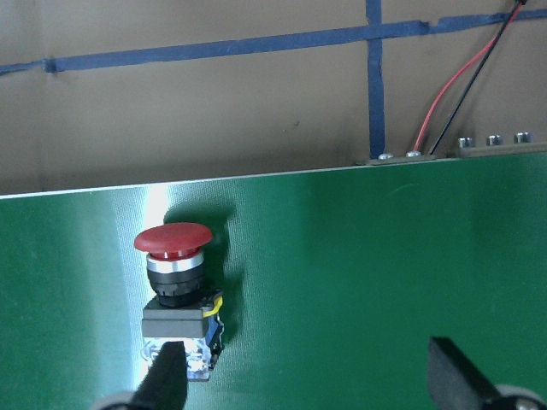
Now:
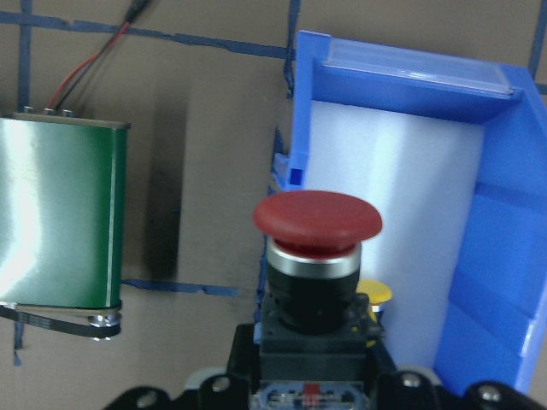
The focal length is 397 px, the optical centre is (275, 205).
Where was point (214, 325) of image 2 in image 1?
out of view
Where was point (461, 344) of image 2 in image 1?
out of view
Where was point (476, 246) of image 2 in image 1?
out of view
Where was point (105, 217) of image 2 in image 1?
out of view
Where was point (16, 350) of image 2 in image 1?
out of view
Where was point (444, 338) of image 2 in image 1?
out of view
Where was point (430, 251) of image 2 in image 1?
out of view
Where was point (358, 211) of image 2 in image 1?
moved
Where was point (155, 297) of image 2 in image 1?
out of view
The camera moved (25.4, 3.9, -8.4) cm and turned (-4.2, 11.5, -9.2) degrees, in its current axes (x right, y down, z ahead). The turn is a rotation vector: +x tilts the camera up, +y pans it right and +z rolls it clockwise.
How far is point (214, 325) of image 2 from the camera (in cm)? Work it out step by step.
Match in image 1: out of view, so can't triangulate
Depth by eye ~ 41.4 cm
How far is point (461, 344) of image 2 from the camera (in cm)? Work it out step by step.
Match in image 1: out of view, so can't triangulate
Depth by eye ~ 36.3 cm
